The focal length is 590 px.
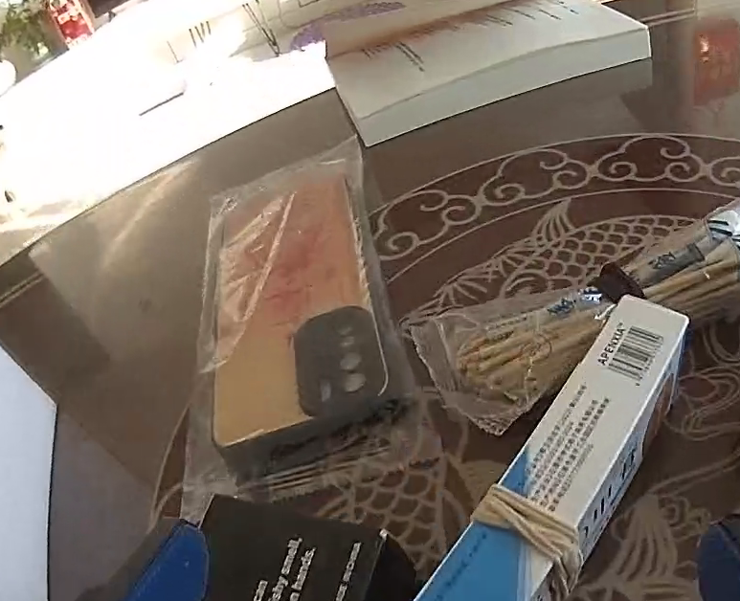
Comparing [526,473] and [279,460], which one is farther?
[279,460]

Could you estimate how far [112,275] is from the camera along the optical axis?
0.348m

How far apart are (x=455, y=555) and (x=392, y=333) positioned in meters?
0.118

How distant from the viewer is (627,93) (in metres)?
0.308

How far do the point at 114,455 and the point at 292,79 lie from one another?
6.281 ft

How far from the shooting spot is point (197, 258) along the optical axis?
1.057 feet

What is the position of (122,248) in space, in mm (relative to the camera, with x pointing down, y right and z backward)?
(-37, -167, -368)

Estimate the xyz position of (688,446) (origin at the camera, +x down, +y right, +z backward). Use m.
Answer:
(0.044, 0.098, -0.158)

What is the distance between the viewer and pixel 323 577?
0.134 meters

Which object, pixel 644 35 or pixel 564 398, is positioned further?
pixel 644 35

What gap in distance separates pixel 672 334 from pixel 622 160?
0.153 m

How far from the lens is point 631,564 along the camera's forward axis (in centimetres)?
14.0

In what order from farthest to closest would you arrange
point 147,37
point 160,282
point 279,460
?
point 147,37, point 160,282, point 279,460

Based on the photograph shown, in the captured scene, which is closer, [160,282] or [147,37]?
[160,282]

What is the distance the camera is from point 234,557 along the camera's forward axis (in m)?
0.146

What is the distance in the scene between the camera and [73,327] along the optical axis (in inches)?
12.80

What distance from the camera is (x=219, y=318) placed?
25.9 centimetres

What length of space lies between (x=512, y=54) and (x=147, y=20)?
2367 millimetres

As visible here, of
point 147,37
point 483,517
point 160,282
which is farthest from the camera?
point 147,37

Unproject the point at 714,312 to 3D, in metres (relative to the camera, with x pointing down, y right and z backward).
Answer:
(0.002, 0.113, -0.169)

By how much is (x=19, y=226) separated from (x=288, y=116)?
7.034ft

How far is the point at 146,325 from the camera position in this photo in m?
0.296

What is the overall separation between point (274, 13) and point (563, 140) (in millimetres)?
2396
